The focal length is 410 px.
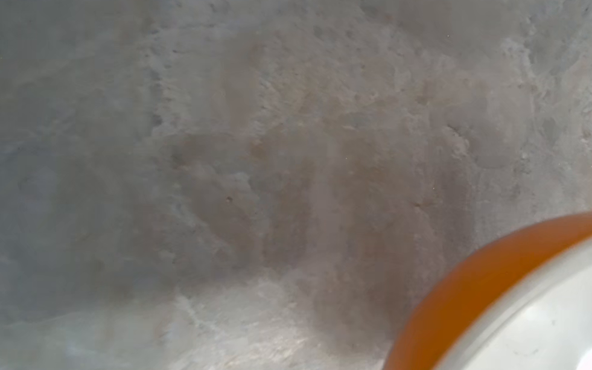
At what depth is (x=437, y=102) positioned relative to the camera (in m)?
0.145

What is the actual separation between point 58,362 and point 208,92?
8.9 centimetres

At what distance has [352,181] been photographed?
0.145 m

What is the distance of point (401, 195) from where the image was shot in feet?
0.486

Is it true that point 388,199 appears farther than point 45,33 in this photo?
Yes

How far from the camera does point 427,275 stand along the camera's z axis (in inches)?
6.09

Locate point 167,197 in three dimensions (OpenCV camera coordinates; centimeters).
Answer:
(-3.8, 0.4, 13.7)

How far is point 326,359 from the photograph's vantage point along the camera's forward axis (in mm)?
153

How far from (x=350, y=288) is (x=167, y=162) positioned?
0.075 m

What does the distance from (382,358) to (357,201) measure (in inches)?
2.37

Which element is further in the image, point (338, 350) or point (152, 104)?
point (338, 350)

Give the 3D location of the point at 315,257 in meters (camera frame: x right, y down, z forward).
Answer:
(0.008, 0.024, 0.147)

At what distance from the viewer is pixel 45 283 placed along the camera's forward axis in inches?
5.35

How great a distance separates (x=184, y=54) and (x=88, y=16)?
0.025m

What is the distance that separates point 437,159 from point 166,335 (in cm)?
11.0

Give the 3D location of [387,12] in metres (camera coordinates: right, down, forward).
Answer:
(0.032, -0.056, 0.137)

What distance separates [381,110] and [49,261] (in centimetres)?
11.1

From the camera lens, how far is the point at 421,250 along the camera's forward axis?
0.153 m

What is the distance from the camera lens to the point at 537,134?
0.502 ft

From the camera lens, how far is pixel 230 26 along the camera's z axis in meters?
0.132
